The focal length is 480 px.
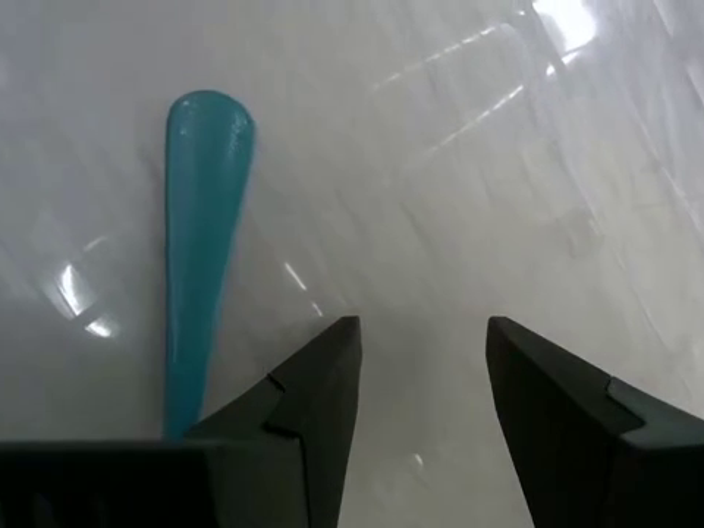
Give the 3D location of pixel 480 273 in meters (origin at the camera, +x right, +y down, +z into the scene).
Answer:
(0.034, 0.003, 0.126)

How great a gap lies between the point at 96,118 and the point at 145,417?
62 millimetres

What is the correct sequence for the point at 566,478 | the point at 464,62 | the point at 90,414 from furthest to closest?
the point at 464,62
the point at 90,414
the point at 566,478

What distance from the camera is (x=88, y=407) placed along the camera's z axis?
0.324 ft

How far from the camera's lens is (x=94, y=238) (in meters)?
0.100

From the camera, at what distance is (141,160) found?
4.08 inches

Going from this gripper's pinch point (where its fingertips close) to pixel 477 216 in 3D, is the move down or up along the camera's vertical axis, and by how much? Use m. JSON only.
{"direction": "up", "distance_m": 0.031}

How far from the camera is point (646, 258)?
0.144 m

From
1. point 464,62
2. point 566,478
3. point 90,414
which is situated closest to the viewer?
point 566,478

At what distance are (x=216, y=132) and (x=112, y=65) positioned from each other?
0.081 feet

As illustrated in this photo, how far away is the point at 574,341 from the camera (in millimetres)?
134

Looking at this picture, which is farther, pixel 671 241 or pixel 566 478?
pixel 671 241

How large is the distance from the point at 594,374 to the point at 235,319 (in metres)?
0.073

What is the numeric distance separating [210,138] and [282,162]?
0.053 feet

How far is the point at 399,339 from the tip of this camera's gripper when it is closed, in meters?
0.013

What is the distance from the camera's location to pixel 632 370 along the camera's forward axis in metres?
0.140

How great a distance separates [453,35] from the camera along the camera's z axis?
0.127m

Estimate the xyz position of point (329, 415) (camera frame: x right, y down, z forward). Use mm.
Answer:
(-3, 22, 71)

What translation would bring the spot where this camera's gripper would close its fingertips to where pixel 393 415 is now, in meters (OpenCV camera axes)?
(-0.009, 0.019, 0.009)

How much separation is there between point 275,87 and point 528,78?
0.239ft

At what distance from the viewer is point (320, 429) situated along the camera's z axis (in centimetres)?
6.6

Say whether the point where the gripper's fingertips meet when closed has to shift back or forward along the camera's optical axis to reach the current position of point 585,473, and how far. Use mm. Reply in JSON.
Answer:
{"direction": "back", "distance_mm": 43}

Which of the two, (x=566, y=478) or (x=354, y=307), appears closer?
(x=566, y=478)

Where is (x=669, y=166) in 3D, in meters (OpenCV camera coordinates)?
(0.105, -0.032, 0.148)

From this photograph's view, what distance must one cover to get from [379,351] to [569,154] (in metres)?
0.081

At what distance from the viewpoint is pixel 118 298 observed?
0.332 ft

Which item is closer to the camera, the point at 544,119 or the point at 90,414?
the point at 90,414
